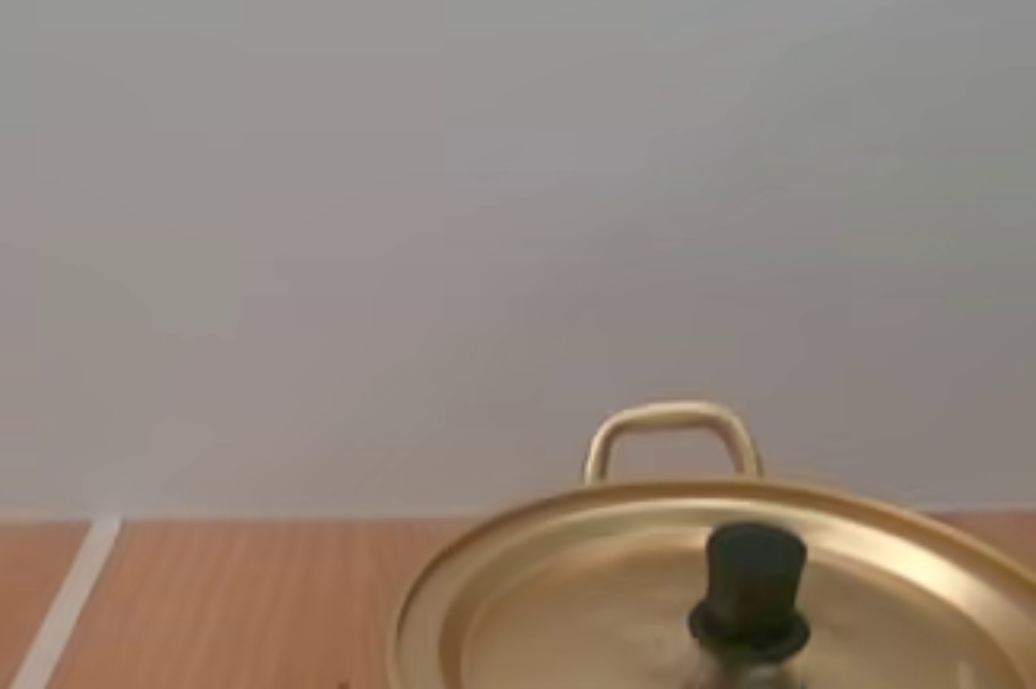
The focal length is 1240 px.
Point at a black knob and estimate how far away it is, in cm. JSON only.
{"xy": [751, 627], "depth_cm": 28.4}
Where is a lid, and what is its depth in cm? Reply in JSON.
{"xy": [554, 630], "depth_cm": 30.5}
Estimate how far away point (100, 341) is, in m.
0.48
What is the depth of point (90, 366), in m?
0.49
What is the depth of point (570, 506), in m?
0.36
